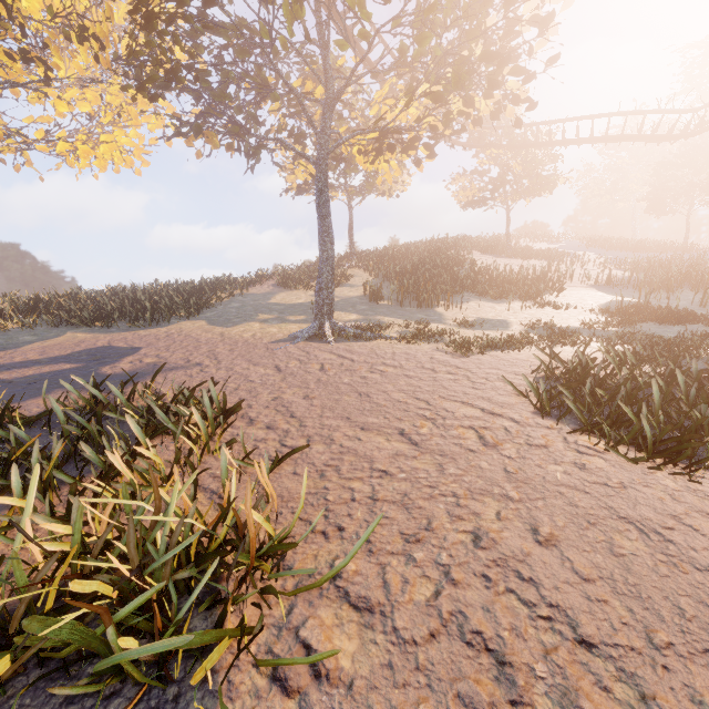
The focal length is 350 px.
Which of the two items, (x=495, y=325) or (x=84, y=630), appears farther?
(x=495, y=325)

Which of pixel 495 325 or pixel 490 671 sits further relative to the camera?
pixel 495 325

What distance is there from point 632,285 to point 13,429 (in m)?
27.4

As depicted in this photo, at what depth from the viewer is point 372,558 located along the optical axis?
3.46 metres

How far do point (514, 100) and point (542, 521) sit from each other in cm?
1501

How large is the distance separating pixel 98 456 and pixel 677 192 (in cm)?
5413

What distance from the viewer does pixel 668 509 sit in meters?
4.19

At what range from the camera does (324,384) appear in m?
8.46

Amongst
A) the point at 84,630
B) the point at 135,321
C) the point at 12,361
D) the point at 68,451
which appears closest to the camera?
the point at 84,630

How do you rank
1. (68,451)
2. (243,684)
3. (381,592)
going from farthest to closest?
1. (68,451)
2. (381,592)
3. (243,684)

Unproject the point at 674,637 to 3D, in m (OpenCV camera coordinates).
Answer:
(2.58, 2.28, 2.86)

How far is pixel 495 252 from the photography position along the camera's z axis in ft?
113

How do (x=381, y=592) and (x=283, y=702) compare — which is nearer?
(x=283, y=702)

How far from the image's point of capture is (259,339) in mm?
12945

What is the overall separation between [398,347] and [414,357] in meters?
1.20

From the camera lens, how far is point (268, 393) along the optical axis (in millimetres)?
7945

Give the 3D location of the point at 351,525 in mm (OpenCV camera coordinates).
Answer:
(-30, 1873, 3879)

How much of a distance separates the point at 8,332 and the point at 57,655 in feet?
53.9

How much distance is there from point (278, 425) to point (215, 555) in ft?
11.2

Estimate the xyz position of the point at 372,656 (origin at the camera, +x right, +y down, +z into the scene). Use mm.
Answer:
(136, 2254, 2646)

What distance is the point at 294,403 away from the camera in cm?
736

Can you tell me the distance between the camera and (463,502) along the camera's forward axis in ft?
14.0

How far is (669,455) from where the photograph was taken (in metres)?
4.89
